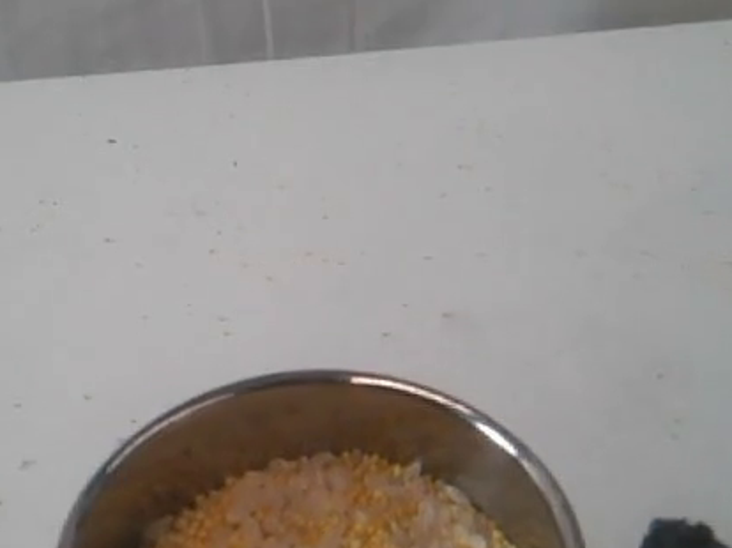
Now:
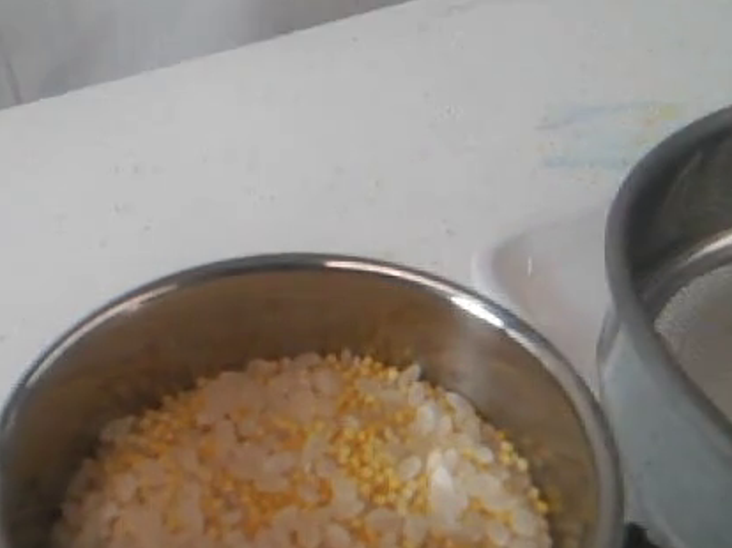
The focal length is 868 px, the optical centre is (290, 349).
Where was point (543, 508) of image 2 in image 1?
moved
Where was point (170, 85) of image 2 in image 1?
[515, 48]
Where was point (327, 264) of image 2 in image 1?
moved
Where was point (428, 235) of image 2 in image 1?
out of view
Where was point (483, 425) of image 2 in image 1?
moved
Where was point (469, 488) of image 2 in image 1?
moved
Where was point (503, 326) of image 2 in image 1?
moved
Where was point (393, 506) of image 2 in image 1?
moved
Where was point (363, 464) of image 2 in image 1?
moved
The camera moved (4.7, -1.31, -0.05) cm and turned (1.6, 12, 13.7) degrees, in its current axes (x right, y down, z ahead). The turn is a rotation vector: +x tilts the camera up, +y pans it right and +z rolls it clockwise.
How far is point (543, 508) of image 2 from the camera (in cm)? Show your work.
Match in image 1: it moved, so can't triangulate
Estimated depth: about 10.5 cm
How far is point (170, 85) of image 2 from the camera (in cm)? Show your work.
Match in image 1: (515, 48)
Lens distortion: small
With the camera's turn undone = (515, 48) rotated by (-1.6, -12, -13.7) degrees = (257, 59)
Shift in x = 257 - 170 = 87 px
Pixels from centre = 257 - 290 = -33 px
Depth = (focal length * move right - pixels from centre * move ahead) / shift = (868 * 4.7 - (-33) * (-0.05)) / 87 = (4079.6 - 1.65) / 87 = 4077.95 / 87 = 46.9 cm
